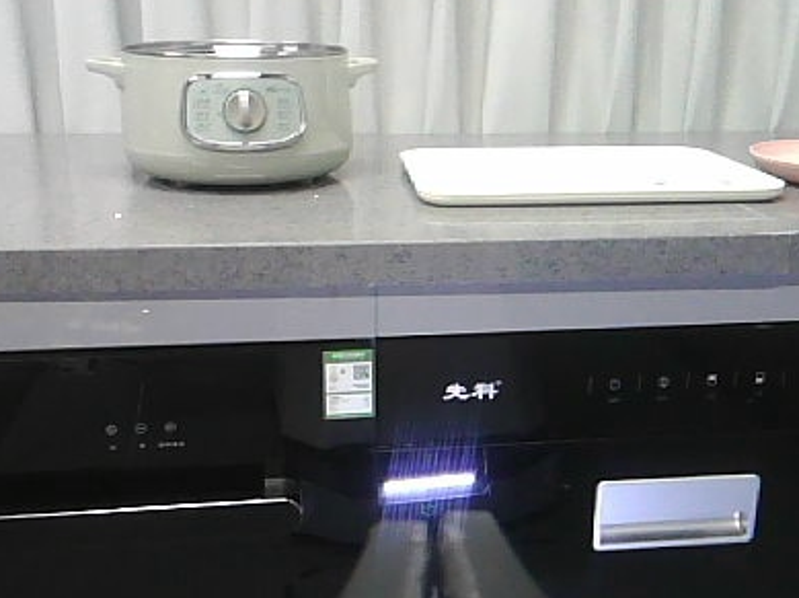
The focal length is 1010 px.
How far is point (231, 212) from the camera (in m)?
0.941
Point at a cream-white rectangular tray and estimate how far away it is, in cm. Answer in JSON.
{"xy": [446, 175], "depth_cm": 110.0}
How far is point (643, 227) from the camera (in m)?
0.912
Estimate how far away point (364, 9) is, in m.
1.392
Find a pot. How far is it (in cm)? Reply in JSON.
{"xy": [214, 109], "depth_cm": 98.1}
